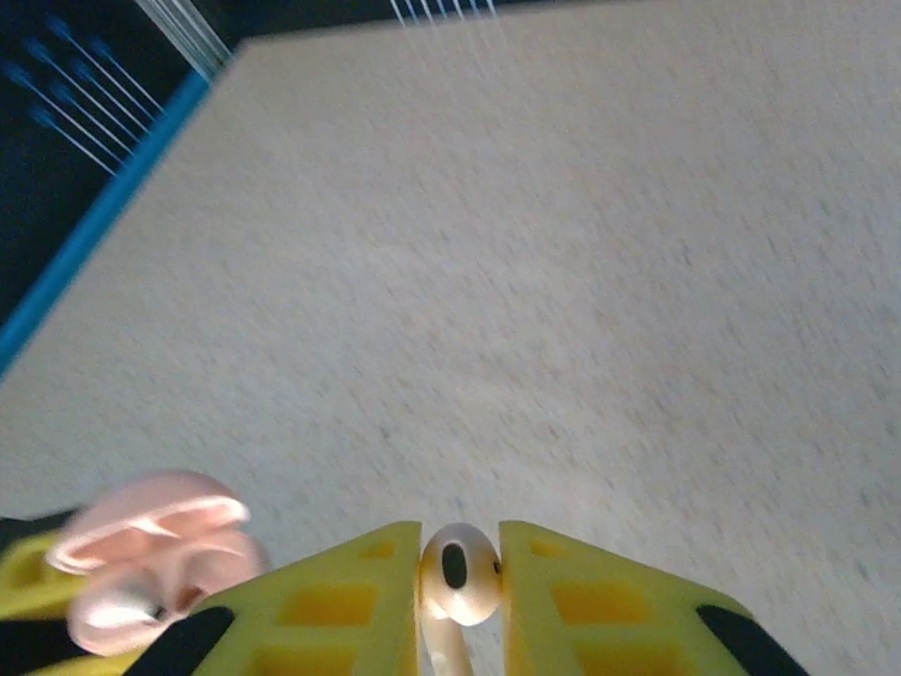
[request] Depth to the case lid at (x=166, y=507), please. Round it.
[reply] 14 cm
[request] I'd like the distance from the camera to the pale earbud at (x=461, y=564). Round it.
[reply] 8 cm
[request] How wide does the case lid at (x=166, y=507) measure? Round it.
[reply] 2 cm
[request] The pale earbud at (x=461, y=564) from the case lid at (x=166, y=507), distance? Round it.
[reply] 10 cm
